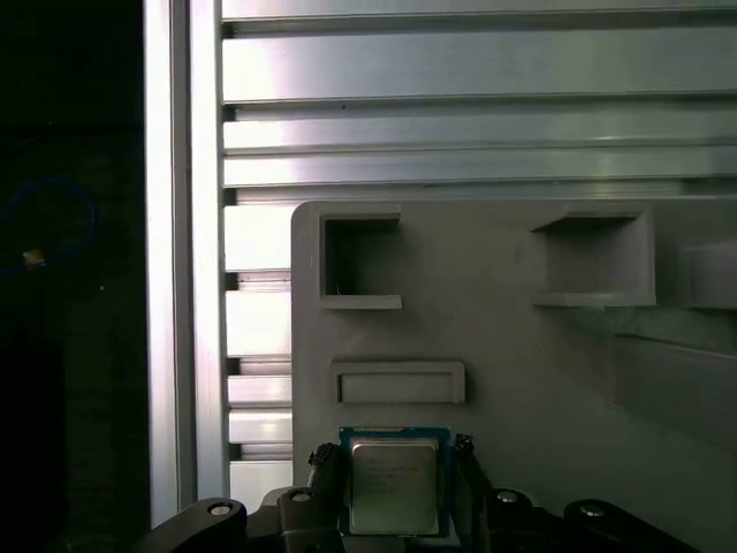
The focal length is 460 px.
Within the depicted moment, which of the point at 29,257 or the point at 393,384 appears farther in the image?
the point at 29,257

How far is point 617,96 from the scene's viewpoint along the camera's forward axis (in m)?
0.213

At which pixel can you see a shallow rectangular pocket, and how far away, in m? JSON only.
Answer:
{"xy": [400, 384], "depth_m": 0.196}

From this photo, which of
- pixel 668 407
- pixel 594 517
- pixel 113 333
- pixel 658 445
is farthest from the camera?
pixel 113 333

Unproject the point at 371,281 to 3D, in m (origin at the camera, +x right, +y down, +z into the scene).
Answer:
(0.002, 0.000, 0.208)

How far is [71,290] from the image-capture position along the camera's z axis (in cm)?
107.3

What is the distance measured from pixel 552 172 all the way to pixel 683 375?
0.104 m

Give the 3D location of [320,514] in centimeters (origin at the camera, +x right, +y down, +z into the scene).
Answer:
(-1.1, 5.4, 10.6)

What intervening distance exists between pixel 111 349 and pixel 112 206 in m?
0.338

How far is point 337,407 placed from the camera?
206 millimetres

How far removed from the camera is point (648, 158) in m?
0.213

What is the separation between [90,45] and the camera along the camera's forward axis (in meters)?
1.079

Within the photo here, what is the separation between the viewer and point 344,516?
5.94 inches

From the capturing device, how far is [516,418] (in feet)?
0.674

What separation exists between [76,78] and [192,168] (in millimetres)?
1143

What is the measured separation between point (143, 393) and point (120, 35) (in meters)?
0.855

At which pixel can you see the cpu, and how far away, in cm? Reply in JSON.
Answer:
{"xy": [394, 485], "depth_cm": 15.0}

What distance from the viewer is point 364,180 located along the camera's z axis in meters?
0.216

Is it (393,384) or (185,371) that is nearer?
(393,384)
